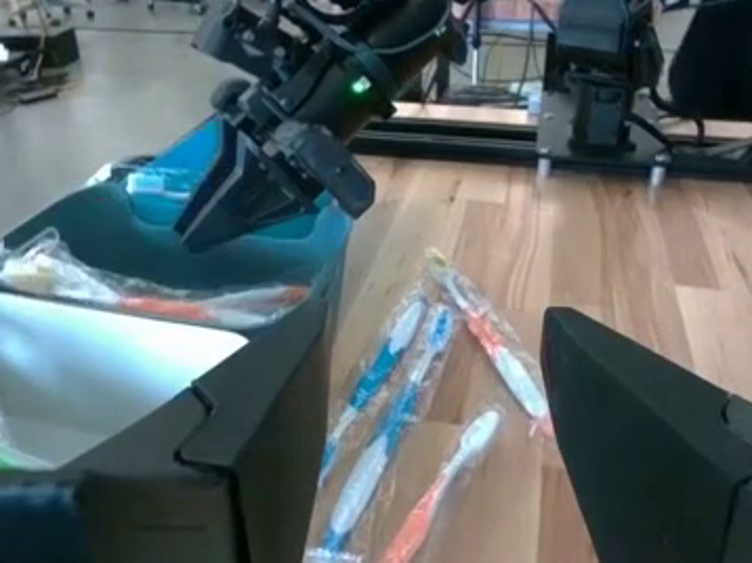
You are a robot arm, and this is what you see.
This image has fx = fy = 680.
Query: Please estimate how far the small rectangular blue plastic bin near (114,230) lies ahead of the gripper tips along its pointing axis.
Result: 352 mm
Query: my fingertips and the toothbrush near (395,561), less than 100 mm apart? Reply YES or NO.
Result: NO
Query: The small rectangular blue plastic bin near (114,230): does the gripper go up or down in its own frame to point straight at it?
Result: Down
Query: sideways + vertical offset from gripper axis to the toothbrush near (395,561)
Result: 3 mm left, 181 mm down
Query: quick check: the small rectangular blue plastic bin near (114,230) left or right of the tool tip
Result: Left
